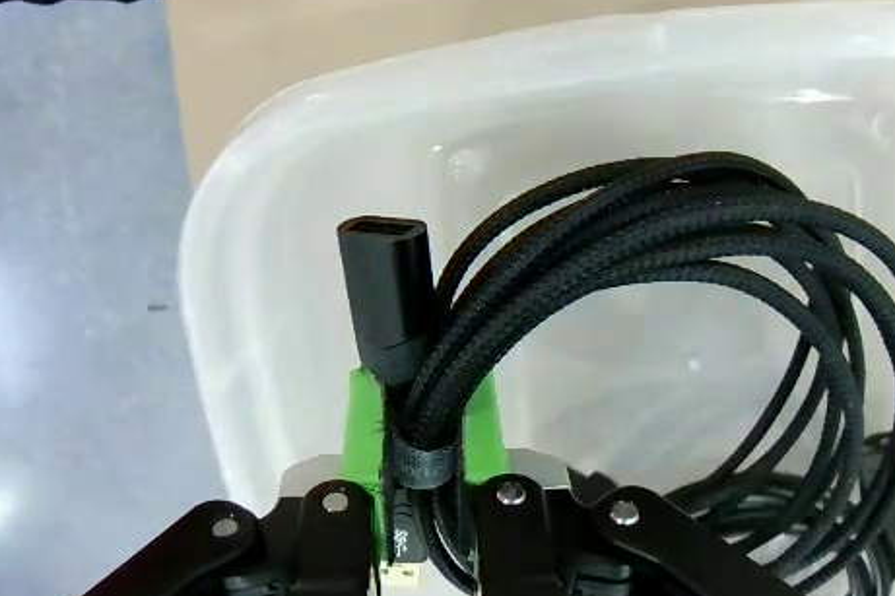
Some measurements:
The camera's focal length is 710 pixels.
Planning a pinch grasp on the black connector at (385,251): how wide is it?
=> 1.6 cm
